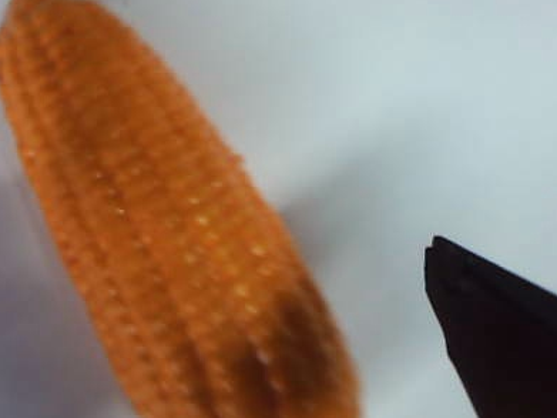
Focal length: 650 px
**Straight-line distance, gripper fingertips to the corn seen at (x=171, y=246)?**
0.5 in.

